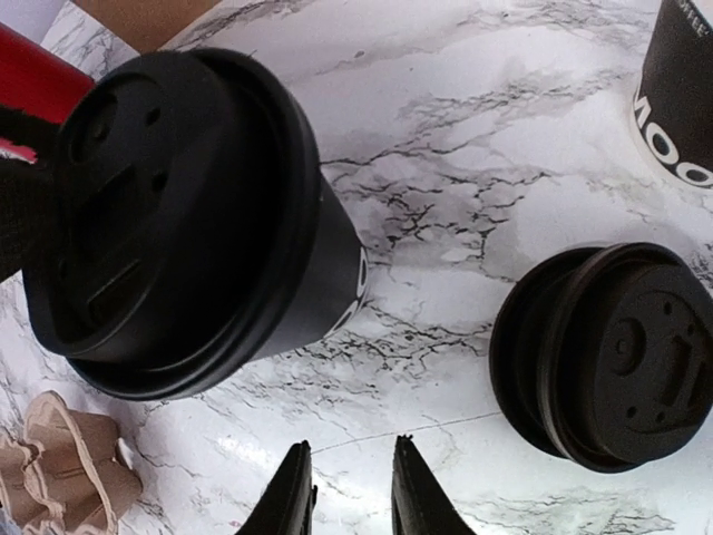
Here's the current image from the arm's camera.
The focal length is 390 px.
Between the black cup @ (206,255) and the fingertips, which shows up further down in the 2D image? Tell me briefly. In the 2D image, the fingertips appear further down.
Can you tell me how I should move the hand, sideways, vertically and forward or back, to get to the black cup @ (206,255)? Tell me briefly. I'd say 2.5 cm to the left, 6.2 cm up and 0.6 cm back.
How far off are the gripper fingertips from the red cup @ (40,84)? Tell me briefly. It measures 36.9 cm.
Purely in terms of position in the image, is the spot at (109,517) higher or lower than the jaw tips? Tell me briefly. The spot at (109,517) is lower in the image.
